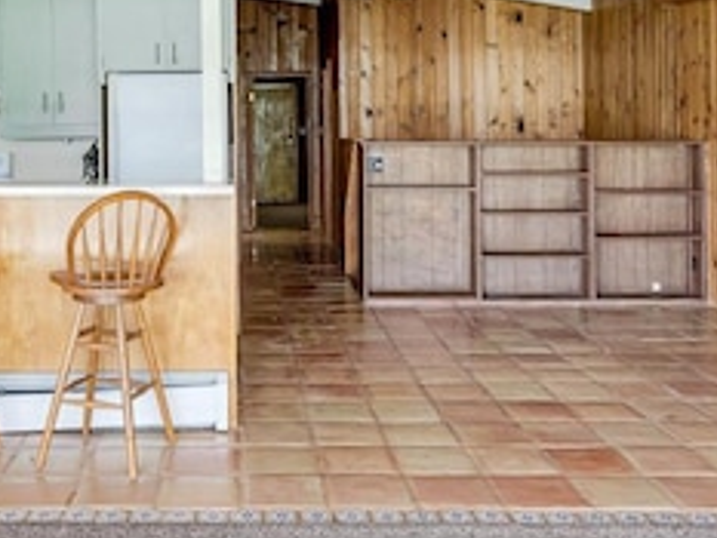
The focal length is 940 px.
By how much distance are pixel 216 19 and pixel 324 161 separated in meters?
5.82

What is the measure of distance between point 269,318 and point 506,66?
3896 millimetres

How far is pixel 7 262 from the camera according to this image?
12.0 feet

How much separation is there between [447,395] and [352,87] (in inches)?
189

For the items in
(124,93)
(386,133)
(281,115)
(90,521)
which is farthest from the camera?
(281,115)

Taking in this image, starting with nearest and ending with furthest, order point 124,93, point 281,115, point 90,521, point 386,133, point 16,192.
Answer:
point 90,521 < point 16,192 < point 124,93 < point 386,133 < point 281,115

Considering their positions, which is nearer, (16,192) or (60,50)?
(16,192)

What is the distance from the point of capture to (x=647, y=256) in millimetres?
6629

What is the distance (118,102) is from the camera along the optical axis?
19.0ft

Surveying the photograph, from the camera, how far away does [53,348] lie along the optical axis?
3.73m

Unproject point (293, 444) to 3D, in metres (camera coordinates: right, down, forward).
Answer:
(-0.27, 0.65, 3.64)

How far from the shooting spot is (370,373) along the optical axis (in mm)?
4691

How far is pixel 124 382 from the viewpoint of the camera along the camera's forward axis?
3.28m

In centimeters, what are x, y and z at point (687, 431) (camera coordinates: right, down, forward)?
(124, 61, 396)

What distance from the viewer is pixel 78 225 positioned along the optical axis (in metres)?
3.19

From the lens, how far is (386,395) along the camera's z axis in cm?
433

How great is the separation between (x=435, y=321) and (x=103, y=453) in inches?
114

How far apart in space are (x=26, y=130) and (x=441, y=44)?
13.4ft

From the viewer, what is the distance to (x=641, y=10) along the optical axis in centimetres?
720

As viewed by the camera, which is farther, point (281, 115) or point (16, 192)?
point (281, 115)

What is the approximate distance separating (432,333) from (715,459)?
7.09ft

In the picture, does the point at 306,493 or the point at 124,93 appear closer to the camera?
the point at 306,493

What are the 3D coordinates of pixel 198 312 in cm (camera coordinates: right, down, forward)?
(-66, 17, 379)
